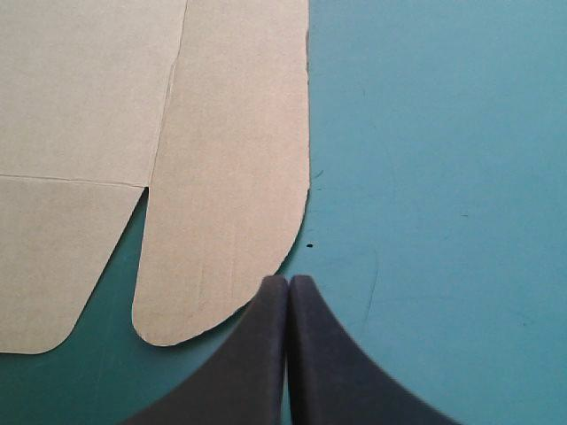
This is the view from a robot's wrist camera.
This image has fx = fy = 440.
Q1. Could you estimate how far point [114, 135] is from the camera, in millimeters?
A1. 264 mm

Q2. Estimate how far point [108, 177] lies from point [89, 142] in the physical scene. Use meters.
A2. 0.029 m

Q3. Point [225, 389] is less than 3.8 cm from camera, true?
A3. no

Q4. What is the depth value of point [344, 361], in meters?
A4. 0.078 m

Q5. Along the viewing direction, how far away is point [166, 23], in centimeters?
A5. 30.7 cm

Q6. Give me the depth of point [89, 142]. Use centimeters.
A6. 26.3 cm

